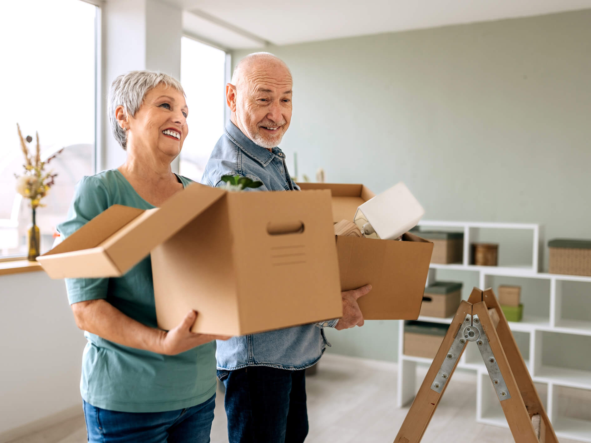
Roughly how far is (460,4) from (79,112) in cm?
250

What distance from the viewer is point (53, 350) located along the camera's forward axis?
2.87 metres

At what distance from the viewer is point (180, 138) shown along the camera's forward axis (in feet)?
3.88

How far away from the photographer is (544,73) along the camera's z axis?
3.53 meters

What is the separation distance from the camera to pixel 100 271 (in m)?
0.78

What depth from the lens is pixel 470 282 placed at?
149 inches

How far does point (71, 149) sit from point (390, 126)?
2267mm

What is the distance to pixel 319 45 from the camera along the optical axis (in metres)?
4.26

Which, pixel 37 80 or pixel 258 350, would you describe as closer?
pixel 258 350

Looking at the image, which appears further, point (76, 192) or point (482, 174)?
point (482, 174)

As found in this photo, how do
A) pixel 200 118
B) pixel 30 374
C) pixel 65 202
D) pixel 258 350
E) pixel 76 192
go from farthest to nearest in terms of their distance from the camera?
1. pixel 200 118
2. pixel 65 202
3. pixel 30 374
4. pixel 258 350
5. pixel 76 192

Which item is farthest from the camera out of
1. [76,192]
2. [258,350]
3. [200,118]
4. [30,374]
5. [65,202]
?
[200,118]

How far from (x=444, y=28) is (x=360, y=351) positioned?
2.51 metres

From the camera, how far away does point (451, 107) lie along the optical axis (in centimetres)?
381

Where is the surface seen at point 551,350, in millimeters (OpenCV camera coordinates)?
(1714, 866, 3544)

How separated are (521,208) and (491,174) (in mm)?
305

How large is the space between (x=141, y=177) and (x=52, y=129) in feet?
7.61

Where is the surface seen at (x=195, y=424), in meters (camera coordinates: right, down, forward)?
(-0.22, 0.45, 1.16)

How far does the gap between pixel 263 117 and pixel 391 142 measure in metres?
2.74

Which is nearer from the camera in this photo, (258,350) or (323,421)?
(258,350)

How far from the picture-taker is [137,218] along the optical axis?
0.95 m

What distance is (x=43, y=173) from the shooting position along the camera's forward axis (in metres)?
3.10

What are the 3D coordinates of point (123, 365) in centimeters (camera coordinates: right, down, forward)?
(-35, 29, 105)
